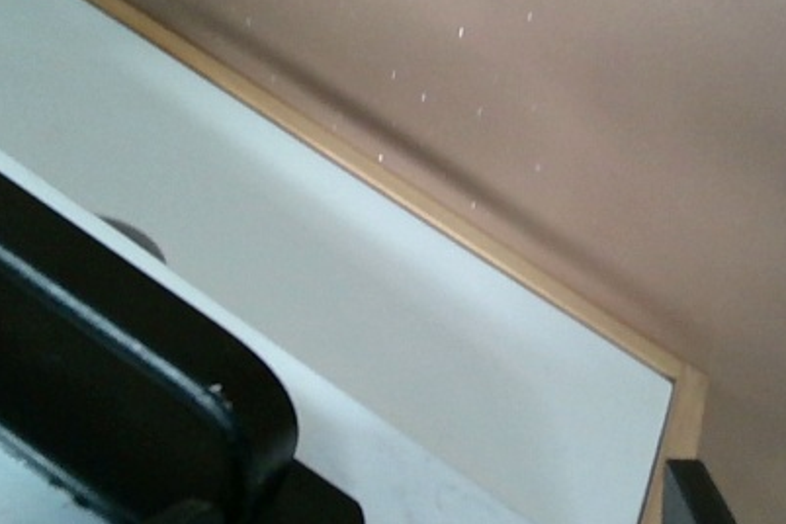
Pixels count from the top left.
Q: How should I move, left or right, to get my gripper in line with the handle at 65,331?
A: Left.
